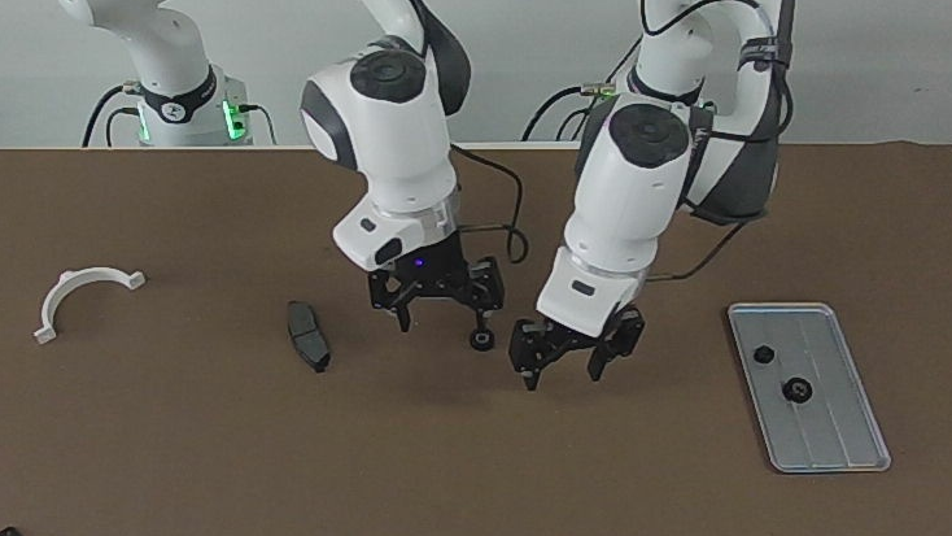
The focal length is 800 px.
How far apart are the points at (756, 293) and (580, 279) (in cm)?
46.1
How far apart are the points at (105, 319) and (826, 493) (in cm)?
91.5
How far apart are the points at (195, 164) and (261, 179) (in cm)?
10.8
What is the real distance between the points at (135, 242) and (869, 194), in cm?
108.4
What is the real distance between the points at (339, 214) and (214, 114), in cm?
33.8
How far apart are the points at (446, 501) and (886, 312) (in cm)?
65.5
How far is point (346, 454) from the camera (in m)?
0.940
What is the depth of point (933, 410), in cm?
99.3
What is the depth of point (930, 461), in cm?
95.0
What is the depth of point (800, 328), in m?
1.047
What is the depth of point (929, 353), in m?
1.039
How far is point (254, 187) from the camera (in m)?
1.188
